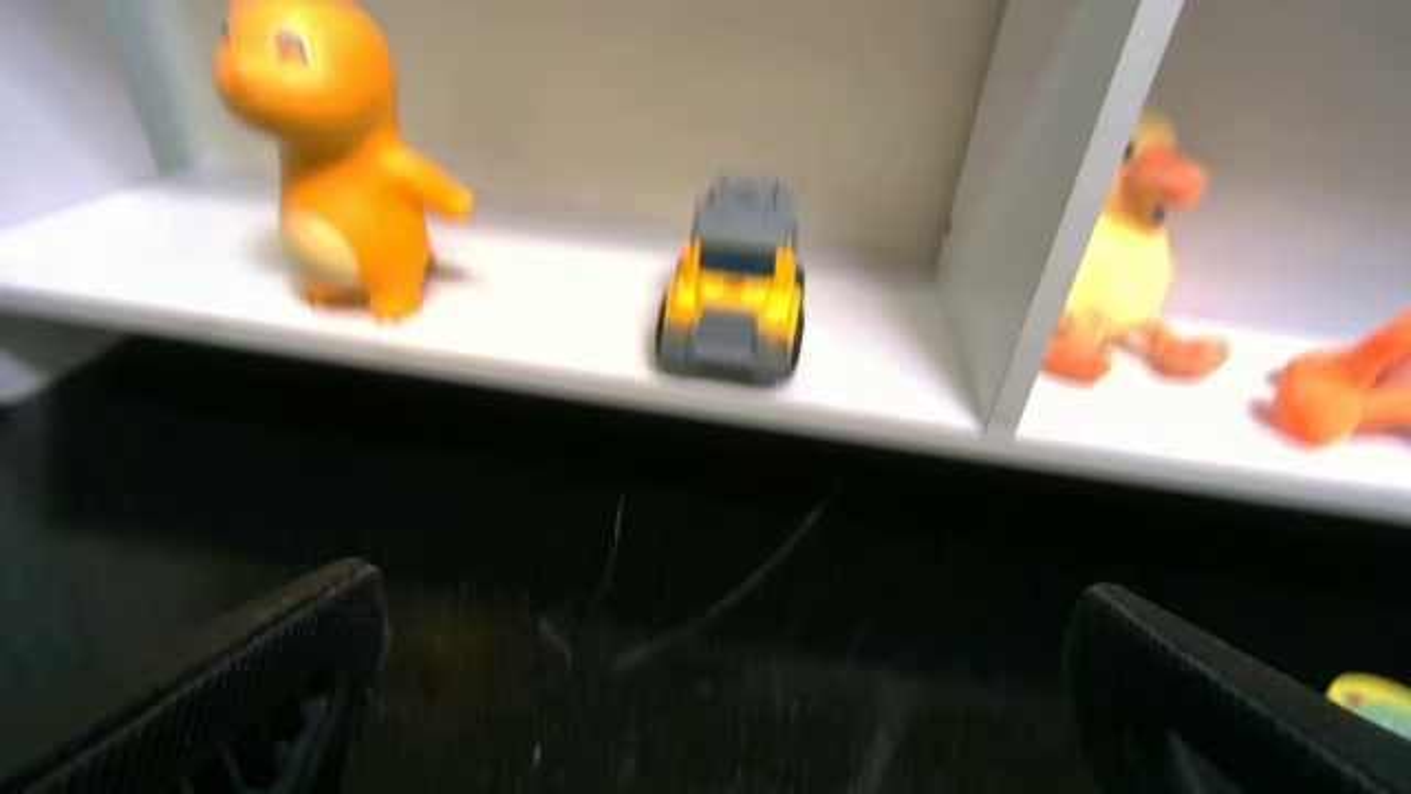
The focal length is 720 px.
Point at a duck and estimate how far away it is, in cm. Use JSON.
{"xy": [1110, 320], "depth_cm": 34.1}
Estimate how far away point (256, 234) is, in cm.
41.5
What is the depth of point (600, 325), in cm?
35.1
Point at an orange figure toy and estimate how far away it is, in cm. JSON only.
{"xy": [305, 80], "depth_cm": 26.8}
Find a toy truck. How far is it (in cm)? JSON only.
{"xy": [733, 307], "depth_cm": 29.0}
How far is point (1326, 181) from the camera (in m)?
0.364
